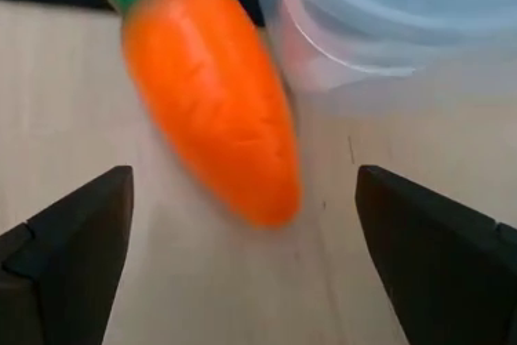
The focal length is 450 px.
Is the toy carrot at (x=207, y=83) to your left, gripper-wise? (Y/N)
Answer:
Y
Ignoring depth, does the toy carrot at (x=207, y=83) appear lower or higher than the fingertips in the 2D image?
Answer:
higher
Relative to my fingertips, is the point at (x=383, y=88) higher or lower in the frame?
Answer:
higher
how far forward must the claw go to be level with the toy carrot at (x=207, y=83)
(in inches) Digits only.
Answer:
0.3
